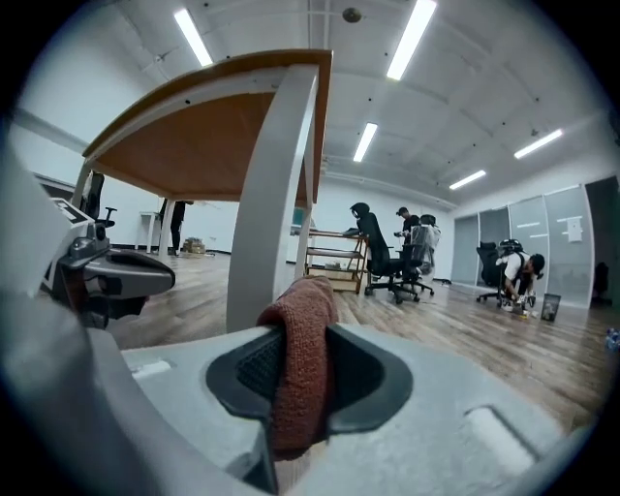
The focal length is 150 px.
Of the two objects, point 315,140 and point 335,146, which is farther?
point 335,146

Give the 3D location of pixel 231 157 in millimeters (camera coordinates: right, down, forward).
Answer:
(-304, -351, 460)

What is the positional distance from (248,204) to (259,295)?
9.2 cm

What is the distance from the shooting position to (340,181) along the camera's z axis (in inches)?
171.69

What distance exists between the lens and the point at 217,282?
1.266 metres

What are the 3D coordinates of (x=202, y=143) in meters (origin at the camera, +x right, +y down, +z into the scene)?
(-0.370, -0.363, 0.366)

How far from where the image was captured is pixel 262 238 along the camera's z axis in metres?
0.137

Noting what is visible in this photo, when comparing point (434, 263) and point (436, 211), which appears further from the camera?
point (436, 211)

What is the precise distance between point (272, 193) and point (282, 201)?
14 millimetres

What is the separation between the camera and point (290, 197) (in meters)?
0.147

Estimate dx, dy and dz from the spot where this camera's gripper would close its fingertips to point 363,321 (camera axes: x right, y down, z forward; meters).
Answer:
(0.355, 0.420, 0.775)

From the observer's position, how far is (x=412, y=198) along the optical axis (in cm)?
433.2

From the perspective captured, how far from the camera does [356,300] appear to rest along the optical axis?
4.450 feet

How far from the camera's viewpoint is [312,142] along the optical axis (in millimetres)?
327

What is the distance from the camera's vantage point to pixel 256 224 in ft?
0.453

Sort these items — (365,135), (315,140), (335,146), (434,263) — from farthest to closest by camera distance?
(335,146) > (365,135) > (434,263) > (315,140)

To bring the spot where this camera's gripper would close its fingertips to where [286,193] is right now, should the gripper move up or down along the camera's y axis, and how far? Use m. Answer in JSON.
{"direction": "up", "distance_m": 0.109}

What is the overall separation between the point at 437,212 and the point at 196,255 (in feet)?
24.559

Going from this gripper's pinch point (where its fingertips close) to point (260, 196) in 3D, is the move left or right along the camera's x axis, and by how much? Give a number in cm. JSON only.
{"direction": "left", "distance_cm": 4.5}

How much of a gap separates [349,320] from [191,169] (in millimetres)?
1227

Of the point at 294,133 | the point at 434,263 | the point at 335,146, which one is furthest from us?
the point at 335,146

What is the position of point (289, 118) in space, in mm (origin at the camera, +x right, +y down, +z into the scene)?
(-27, -160, 142)

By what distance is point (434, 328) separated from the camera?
73.8 centimetres

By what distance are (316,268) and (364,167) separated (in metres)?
3.803

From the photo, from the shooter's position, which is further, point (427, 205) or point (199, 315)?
point (427, 205)

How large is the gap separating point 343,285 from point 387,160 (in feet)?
14.836

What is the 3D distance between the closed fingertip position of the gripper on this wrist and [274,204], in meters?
0.106
